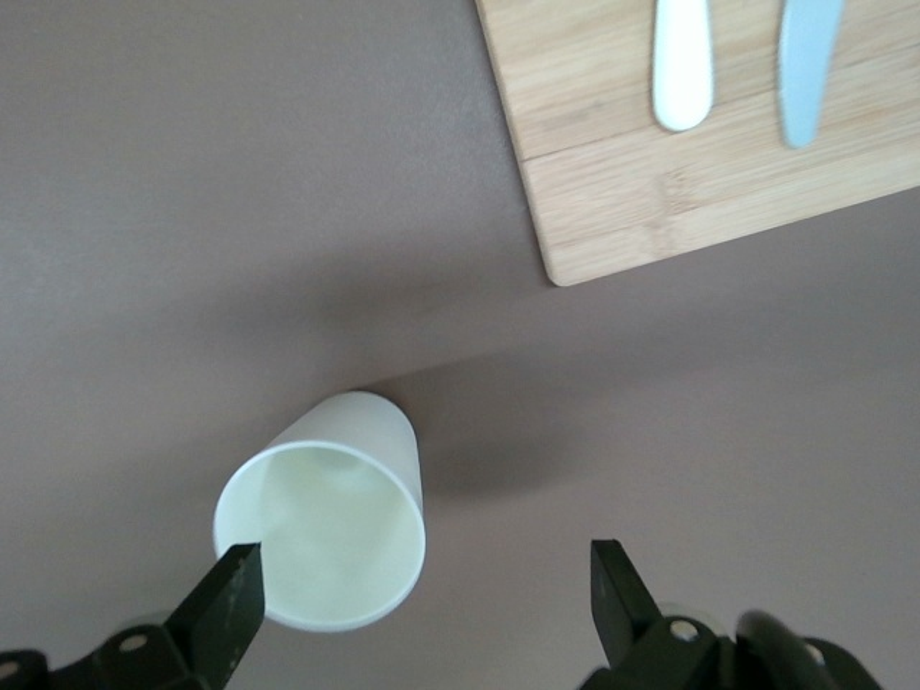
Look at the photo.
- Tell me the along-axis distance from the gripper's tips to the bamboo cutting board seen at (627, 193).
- 8 cm
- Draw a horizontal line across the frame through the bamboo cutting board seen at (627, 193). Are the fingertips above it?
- No
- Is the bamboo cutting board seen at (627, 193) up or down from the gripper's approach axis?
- Up
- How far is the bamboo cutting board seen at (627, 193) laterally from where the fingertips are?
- Right by 8 cm
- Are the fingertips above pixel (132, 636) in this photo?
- Yes
